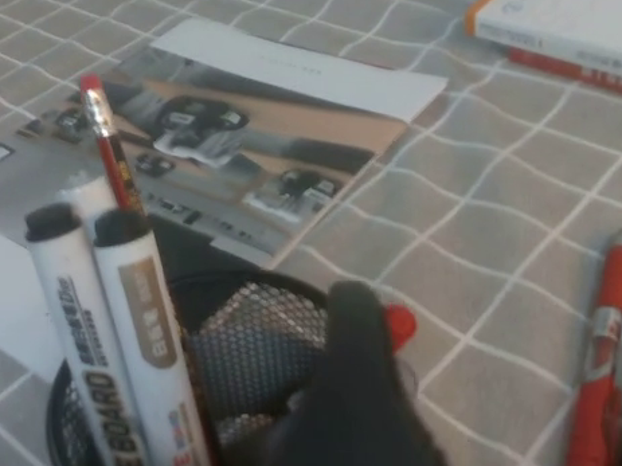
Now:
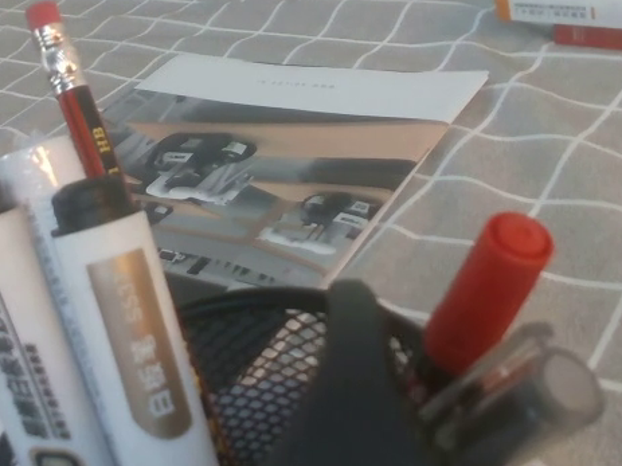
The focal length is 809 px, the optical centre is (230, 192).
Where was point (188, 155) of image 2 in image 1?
[191, 117]
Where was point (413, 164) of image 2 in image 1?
[373, 154]
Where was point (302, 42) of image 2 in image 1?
[300, 22]
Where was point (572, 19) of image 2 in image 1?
[524, 45]
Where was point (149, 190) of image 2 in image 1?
[156, 144]
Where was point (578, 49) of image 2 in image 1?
[525, 68]
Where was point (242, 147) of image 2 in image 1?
[237, 117]
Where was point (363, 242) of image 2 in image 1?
[323, 215]
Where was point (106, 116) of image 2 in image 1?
[123, 68]
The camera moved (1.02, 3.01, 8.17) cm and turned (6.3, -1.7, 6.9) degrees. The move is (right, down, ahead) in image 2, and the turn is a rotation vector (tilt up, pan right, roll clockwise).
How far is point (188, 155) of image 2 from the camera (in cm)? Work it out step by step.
Same point in image 1: (191, 117)
Lens distortion: small
Without the rotation = (191, 117) rotated by (-6.3, 1.7, -6.9) degrees = (212, 210)
Disparity in y = 210 - 155 = 55 px
Pixels from centre = 210 - 192 = 18 px
Depth = (focal length * move down - pixels from centre * move ahead) / disparity = (809 * 3.01 - 18 * 8.17) / 55 = (2435.09 - 147.06) / 55 = 2288.03 / 55 = 41.6 cm
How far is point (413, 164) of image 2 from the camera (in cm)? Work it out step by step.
Same point in image 1: (373, 154)
Lens distortion: small
Without the rotation = (373, 154) rotated by (-6.3, 1.7, -6.9) degrees = (398, 224)
Disparity in y = 224 - 164 = 60 px
Pixels from centre = 224 - 192 = 32 px
Depth = (focal length * move down - pixels from centre * move ahead) / disparity = (809 * 3.01 - 32 * 8.17) / 60 = (2435.09 - 261.44) / 60 = 2173.65 / 60 = 36.2 cm
